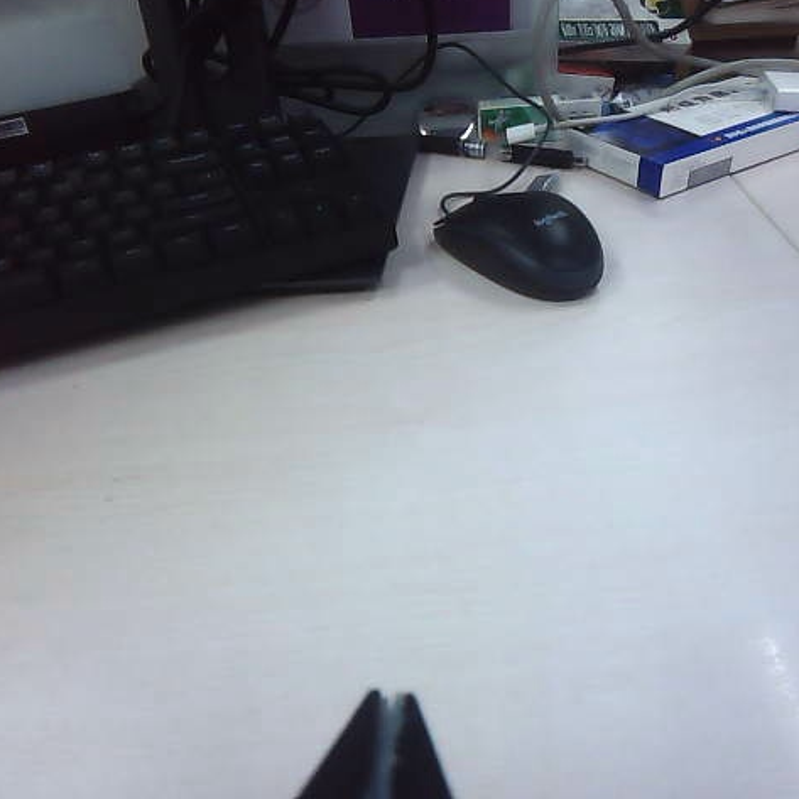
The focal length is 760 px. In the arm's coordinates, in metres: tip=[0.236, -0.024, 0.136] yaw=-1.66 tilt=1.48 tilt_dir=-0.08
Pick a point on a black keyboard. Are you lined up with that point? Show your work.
Black keyboard: pixel (115, 210)
Spot straight below the gripper: below the picture
Error right in the picture ≈ -0.181 m
Error up in the picture ≈ 0.330 m
Picture right, in the arm's axes = (cos(yaw), sin(yaw)) = (cos(-1.66), sin(-1.66)) = (-0.089, -0.996)
Picture up, in the arm's axes = (-sin(yaw), cos(yaw)) = (0.996, -0.089)
Move = error right × picture right + error up × picture up = -0.181 × (-0.089, -0.996) + 0.330 × (0.996, -0.089) = (0.345, 0.151) m
Target = tip + move = (0.236, -0.024) + (0.345, 0.151) = (0.581, 0.127) m
Distance to move = √(0.345² + 0.151²) = 0.377 m
Lined up (within 0.02 m)? 0.377 ≥ 0.02, so no
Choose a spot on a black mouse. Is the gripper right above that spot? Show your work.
Black mouse: pixel (527, 245)
Spot straight below the gripper: below the picture
Error right in the picture ≈ 0.033 m
Error up in the picture ≈ 0.310 m
Picture right, in the arm's axes = (cos(yaw), sin(yaw)) = (cos(-1.66), sin(-1.66)) = (-0.089, -0.996)
Picture up, in the arm's axes = (-sin(yaw), cos(yaw)) = (0.996, -0.089)
Move = error right × picture right + error up × picture up = 0.033 × (-0.089, -0.996) + 0.310 × (0.996, -0.089) = (0.306, -0.060) m
Target = tip + move = (0.236, -0.024) + (0.306, -0.060) = (0.542, -0.084) m
Distance to move = √(0.306² + (-0.060)²) = 0.312 m
Lined up (within 0.02 m)? 0.312 ≥ 0.02, so no
